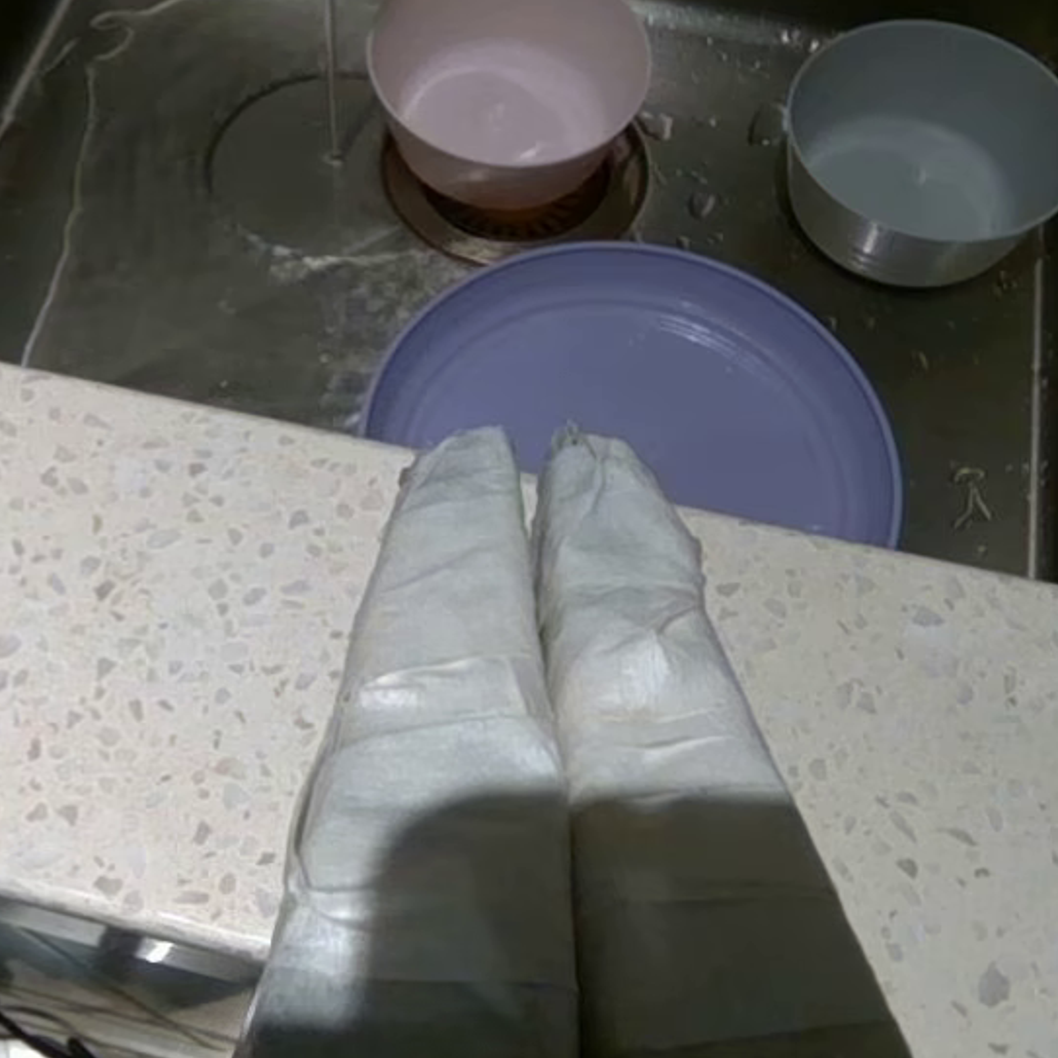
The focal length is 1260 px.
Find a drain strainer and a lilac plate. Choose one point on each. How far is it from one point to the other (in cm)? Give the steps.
Drain strainer: pixel (468, 232), depth ≈ 56.5 cm
Lilac plate: pixel (616, 340), depth ≈ 51.1 cm
Offset across the image ≈ 8.1 cm
Depth offset = 56.5 − 51.1 = 5.4 cm
Straight-line distance = √(offset across the image² + depth offset²) = √(8.1² + 5.4²) = 9.7 cm
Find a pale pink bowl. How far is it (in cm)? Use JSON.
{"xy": [513, 67], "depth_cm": 57.9}
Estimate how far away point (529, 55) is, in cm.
57.8
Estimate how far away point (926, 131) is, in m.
0.56
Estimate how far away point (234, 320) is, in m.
0.54
